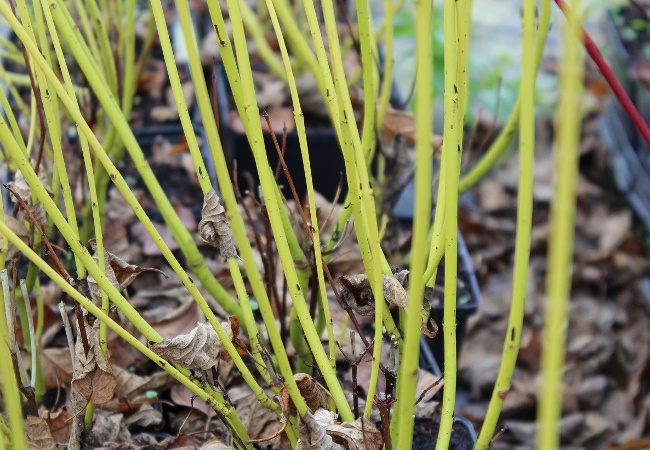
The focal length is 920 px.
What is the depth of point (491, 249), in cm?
133.1
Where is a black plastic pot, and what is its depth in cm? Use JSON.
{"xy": [293, 159], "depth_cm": 112.9}
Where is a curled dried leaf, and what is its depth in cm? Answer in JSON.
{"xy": [199, 346], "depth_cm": 60.1}
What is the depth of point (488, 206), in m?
1.416
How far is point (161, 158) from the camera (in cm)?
112.6
